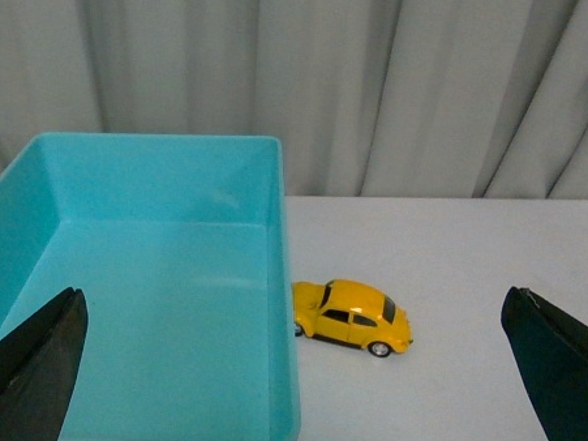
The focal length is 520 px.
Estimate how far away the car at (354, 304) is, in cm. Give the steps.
Physical span ≈ 4.8 cm
Endpoints: (344, 343), (360, 284)
Span in the image = √((360 − 344)² + (343 − 284)²) = 61 px
Distance = focal length × physical span / span in the image = 520 × 4.8 / 61 = 40.9 cm
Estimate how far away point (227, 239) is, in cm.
52.9
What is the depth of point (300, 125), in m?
0.559
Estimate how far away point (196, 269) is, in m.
0.491
